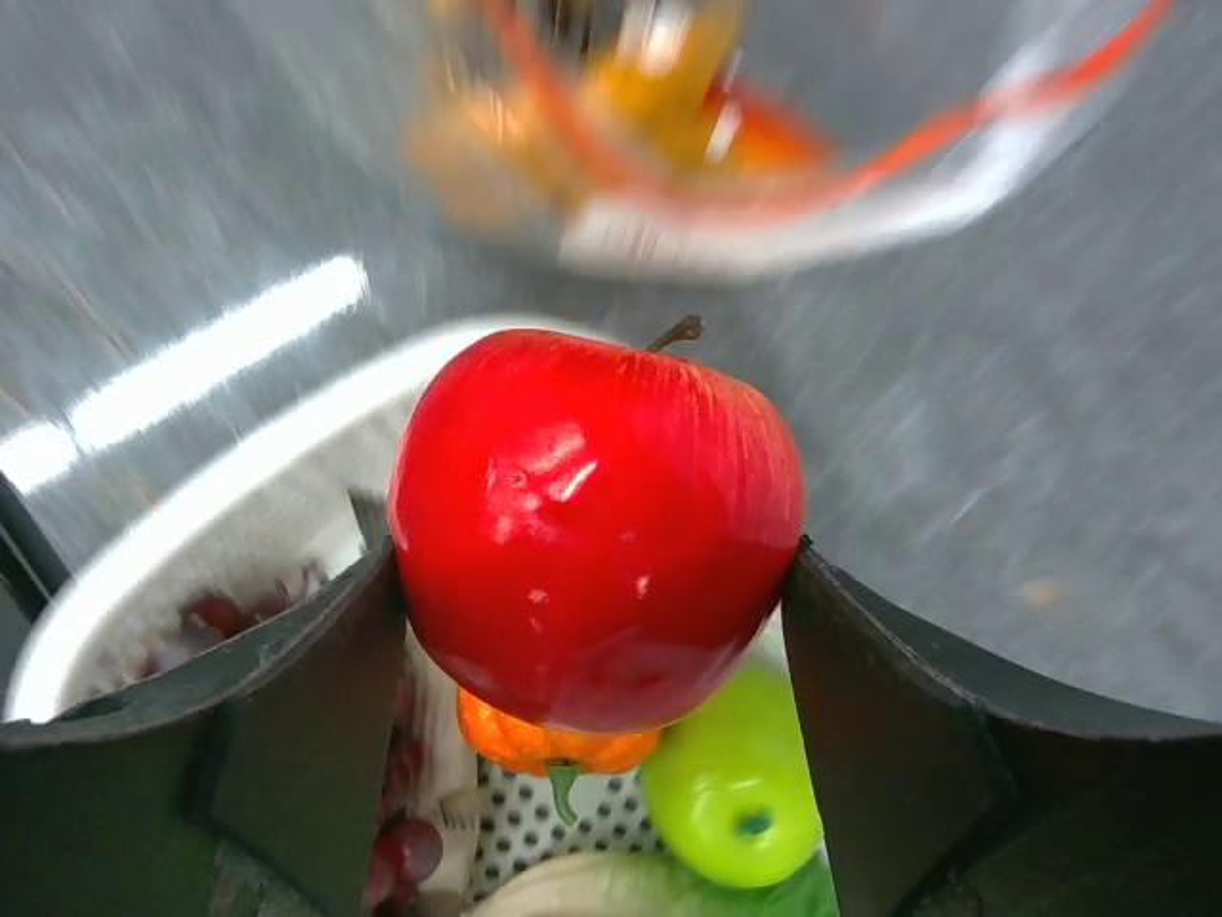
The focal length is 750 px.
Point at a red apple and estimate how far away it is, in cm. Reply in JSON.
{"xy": [600, 497], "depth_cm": 11.1}
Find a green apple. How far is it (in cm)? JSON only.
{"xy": [728, 778], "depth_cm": 27.0}
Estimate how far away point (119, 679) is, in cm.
24.7
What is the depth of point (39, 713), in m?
0.22
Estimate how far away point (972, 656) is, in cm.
9.0
